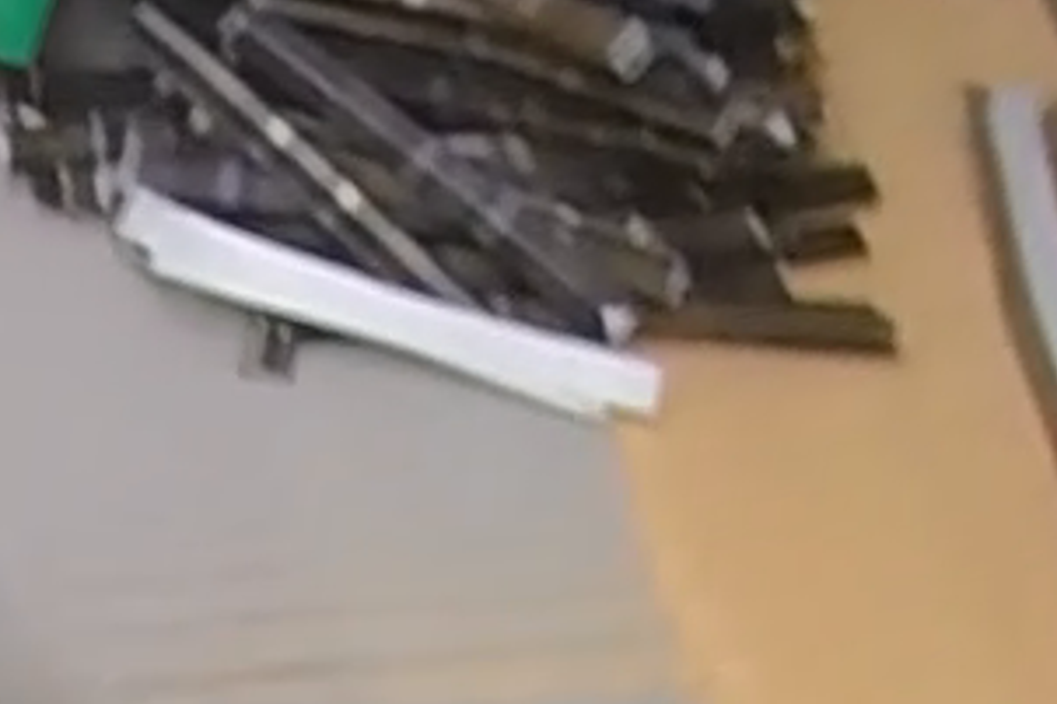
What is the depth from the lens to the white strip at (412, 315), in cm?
56.0
